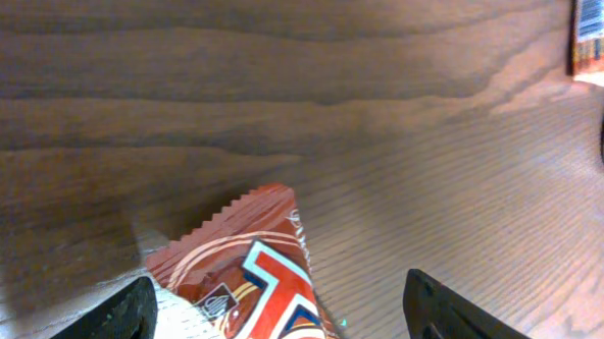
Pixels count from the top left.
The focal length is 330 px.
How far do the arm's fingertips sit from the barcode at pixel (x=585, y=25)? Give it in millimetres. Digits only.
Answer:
306
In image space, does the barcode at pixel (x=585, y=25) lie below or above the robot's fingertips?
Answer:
above
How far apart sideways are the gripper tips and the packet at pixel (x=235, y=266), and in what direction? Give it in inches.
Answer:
0.5 to the left
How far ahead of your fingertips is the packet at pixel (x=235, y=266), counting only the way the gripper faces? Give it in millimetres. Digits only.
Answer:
7
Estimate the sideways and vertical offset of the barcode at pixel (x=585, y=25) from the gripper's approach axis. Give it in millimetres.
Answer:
224 to the right, 75 up
